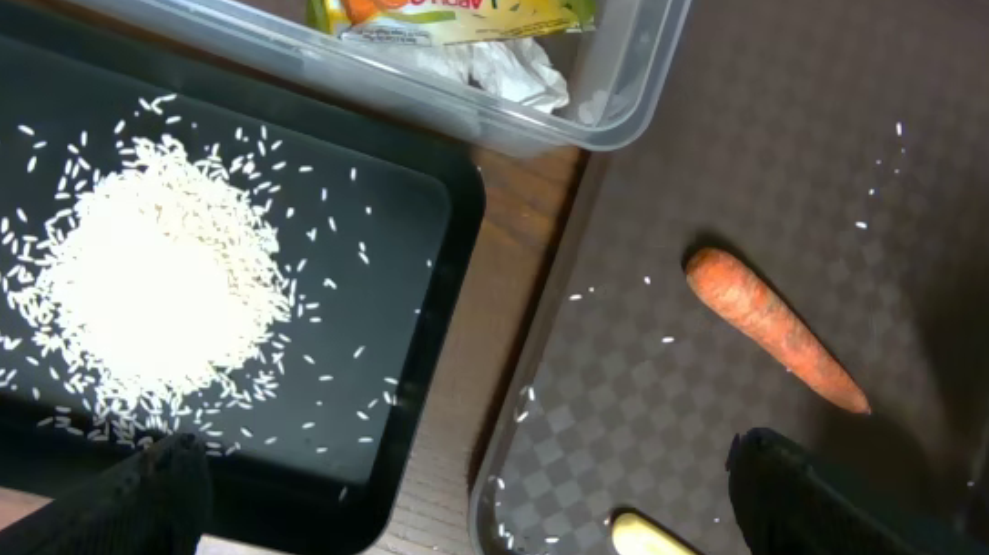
If the black tray at [62, 79] were picked up and set down at the carrot, which way would it have moved across the image: left or right?
A) left B) right
Answer: B
In the image, going from the black tray at [62, 79] to the carrot, is the direction up or down?
A) up B) down
Answer: B
